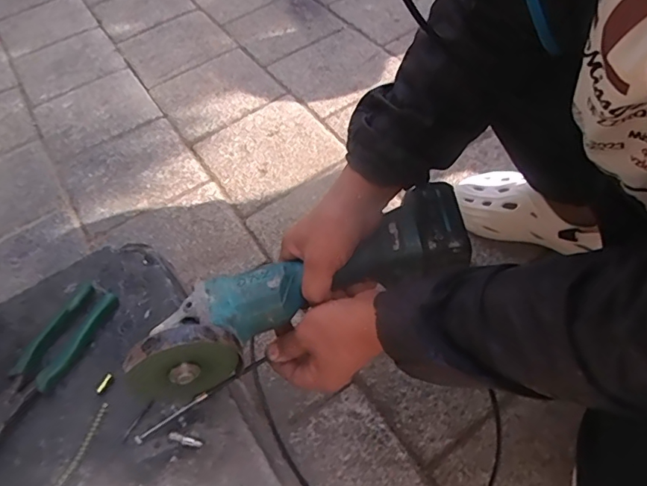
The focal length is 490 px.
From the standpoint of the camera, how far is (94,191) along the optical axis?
97.4cm

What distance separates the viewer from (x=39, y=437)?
51.9 centimetres

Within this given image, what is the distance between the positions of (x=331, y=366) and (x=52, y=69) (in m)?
1.171

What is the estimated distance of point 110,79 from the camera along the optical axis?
3.899 ft

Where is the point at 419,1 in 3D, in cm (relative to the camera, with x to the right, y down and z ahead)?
(24.7, -62.1, 122.2)

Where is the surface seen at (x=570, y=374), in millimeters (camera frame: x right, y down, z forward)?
(145, 77, 284)

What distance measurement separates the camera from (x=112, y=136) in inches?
42.01

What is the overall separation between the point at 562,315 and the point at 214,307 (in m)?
0.309

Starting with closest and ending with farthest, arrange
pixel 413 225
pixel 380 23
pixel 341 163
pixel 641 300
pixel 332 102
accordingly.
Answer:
pixel 641 300 → pixel 413 225 → pixel 341 163 → pixel 332 102 → pixel 380 23

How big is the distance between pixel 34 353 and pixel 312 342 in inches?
12.50

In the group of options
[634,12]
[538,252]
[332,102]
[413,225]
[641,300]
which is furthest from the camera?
[332,102]

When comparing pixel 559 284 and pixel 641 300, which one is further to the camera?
pixel 559 284

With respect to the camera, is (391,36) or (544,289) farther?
(391,36)

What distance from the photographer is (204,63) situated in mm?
1188

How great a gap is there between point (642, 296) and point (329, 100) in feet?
2.833

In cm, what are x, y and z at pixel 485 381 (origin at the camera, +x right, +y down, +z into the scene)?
(11.9, 10.1, 35.6)

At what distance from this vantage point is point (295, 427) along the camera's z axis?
0.660 m

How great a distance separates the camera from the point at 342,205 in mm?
482

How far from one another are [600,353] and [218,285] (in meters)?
0.344

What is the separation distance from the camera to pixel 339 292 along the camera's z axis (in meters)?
0.522

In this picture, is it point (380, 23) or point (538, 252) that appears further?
point (380, 23)

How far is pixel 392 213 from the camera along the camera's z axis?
0.528 meters

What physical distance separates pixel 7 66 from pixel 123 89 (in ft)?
1.265
